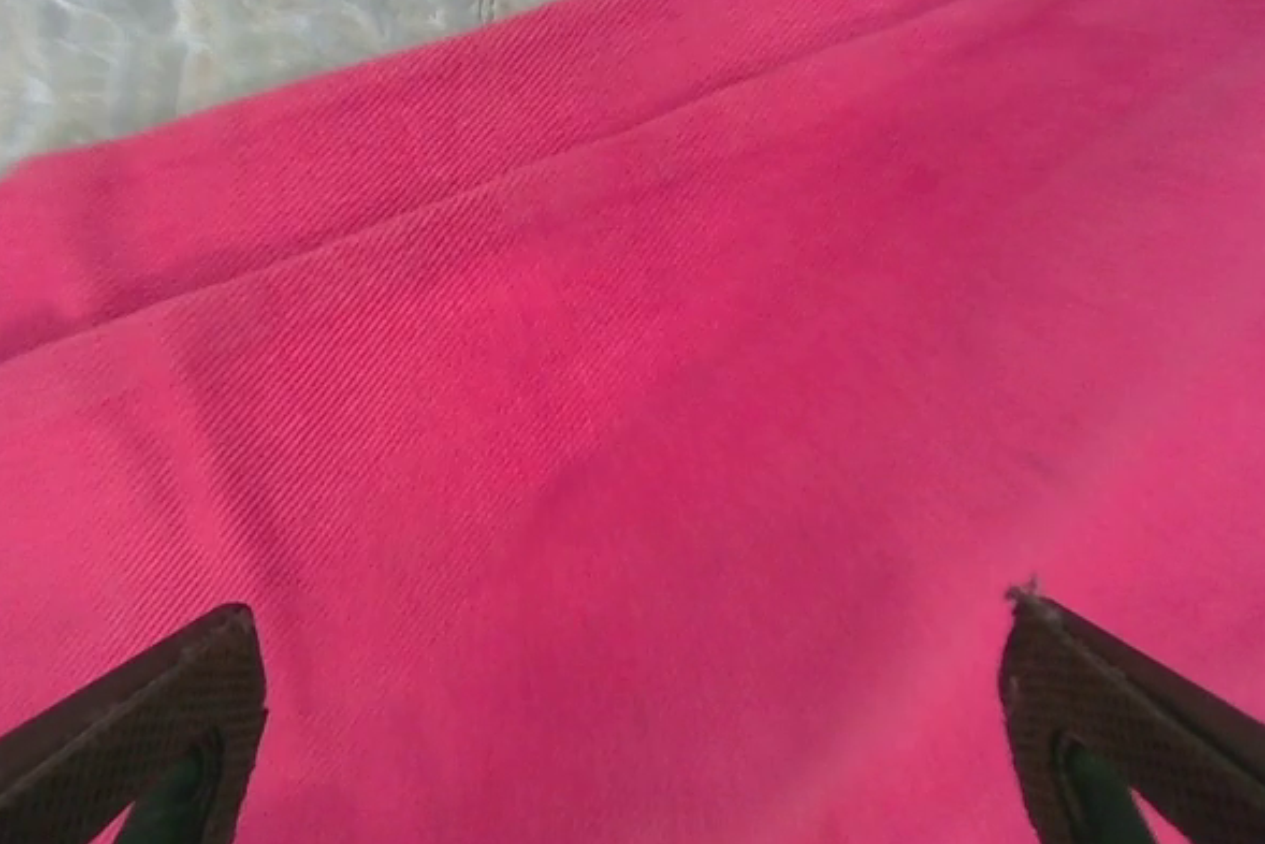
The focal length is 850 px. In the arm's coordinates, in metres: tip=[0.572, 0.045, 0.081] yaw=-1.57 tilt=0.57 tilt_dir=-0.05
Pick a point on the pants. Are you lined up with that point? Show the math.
Pants: at (630, 469)
Where the gripper would land: (616, 560)
Offset right in the image: about 0.003 m
Offset up in the image: about 0.018 m
Image right, in the arm's axes = (cos(yaw), sin(yaw)) = (cos(-1.57), sin(-1.57)) = (0.001, -1.000)
Image up, in the arm's axes = (-sin(yaw), cos(yaw)) = (1.000, 0.001)
Move = offset right * image right + offset up * image up = 0.003 * (0.001, -1.000) + 0.018 * (1.000, 0.001) = (0.018, -0.003) m
Goal = tip + move = (0.572, 0.045) + (0.018, -0.003) = (0.590, 0.042) m
Distance to move = sqrt(0.018^2 + (-0.003)^2) = 0.018 m
Lined up (within 0.02 m)? 0.018 < 0.02, so yes
